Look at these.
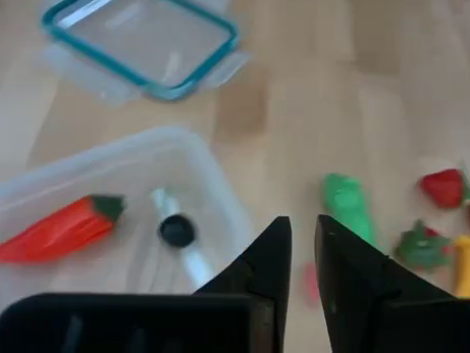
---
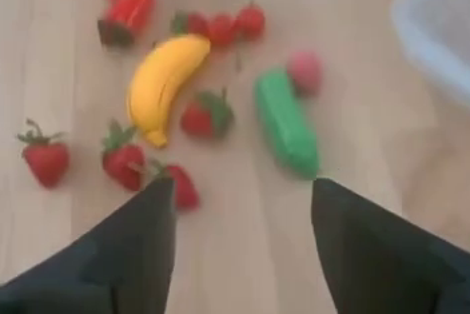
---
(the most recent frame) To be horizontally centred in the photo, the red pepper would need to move right.
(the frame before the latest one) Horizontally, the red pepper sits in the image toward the left.
